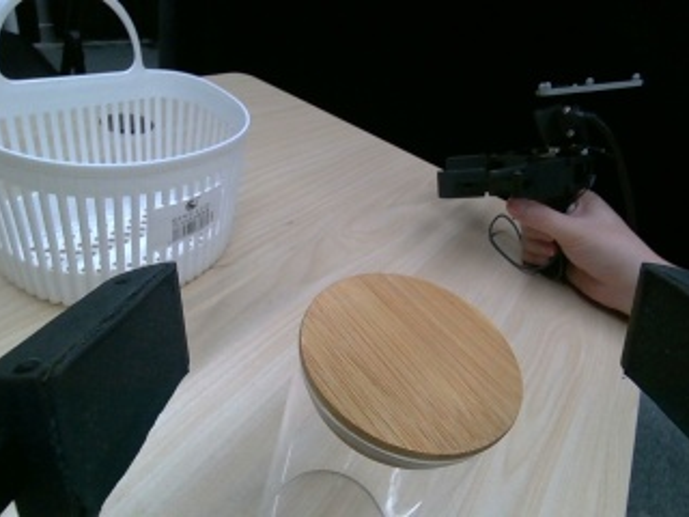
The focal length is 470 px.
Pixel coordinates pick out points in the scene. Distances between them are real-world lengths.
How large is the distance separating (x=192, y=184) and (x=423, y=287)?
0.157 m

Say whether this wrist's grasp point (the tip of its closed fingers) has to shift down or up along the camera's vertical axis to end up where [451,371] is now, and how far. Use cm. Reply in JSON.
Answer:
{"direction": "down", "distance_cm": 2.5}

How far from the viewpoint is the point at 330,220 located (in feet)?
1.390

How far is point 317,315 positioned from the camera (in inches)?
5.56

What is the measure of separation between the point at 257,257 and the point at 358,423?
0.255 m

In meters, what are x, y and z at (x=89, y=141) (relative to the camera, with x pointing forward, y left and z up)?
(0.319, 0.171, 0.079)

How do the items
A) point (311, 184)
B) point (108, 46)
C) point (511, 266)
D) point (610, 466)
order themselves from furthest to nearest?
1. point (108, 46)
2. point (311, 184)
3. point (511, 266)
4. point (610, 466)

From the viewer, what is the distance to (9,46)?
1.048 metres

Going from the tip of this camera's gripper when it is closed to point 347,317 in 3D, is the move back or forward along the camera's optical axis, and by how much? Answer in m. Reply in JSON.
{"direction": "forward", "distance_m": 0.031}

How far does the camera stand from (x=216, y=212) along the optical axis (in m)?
0.295

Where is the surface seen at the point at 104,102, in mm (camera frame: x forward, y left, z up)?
(312, 157, 103)

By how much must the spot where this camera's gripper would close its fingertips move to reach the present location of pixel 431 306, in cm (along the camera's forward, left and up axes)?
(4.3, -1.5, -0.9)

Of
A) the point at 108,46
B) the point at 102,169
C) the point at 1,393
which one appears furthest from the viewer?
the point at 108,46

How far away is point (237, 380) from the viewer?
26.6 centimetres

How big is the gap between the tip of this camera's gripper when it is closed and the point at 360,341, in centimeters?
3.0

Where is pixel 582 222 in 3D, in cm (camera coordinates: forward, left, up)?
(37.6, -19.6, 2.9)

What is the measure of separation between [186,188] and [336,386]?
0.178 metres

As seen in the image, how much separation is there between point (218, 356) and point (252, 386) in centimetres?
2.9

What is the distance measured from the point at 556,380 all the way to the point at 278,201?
0.895ft

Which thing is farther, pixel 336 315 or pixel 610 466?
pixel 610 466

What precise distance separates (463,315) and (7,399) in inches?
5.03

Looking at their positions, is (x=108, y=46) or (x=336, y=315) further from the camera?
(x=108, y=46)

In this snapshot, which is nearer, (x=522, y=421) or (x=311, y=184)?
(x=522, y=421)

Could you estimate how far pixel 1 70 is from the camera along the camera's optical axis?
95.2 centimetres

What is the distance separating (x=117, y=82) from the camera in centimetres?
31.2

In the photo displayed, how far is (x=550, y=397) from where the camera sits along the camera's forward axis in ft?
1.012

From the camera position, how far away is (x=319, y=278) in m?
0.354
